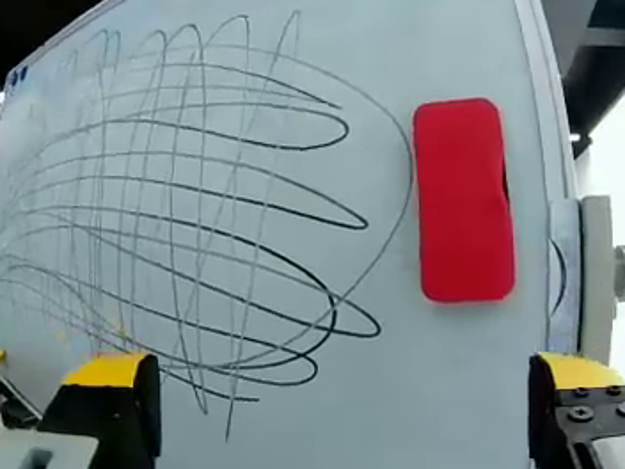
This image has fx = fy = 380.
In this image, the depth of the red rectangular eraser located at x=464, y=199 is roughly 0.193 metres.
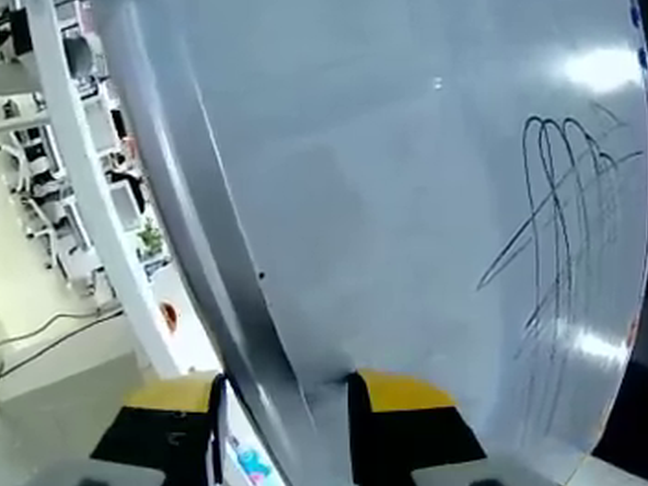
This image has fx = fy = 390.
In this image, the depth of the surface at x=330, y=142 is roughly 0.094 metres.
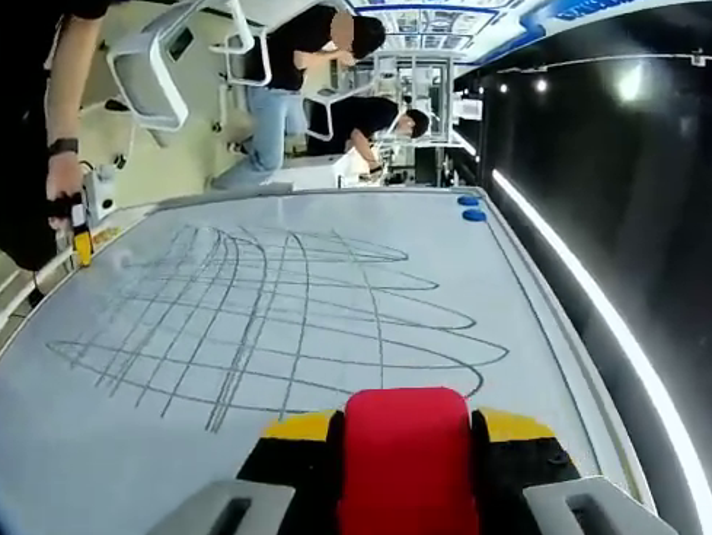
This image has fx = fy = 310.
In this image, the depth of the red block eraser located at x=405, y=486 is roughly 0.083 metres.
